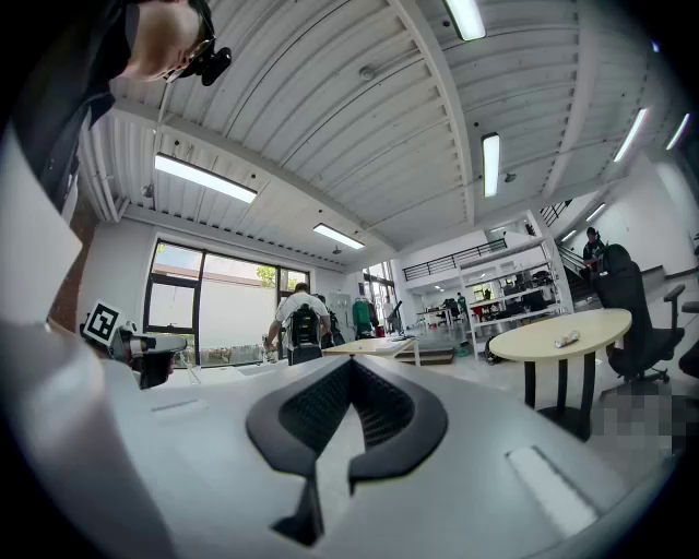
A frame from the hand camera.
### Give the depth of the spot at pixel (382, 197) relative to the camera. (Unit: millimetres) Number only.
2420

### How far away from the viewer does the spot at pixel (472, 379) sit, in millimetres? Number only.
1730

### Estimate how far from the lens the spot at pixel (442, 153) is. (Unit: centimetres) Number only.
164.5

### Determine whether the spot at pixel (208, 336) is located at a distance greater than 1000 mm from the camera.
Yes

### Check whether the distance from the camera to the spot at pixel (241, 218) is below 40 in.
No

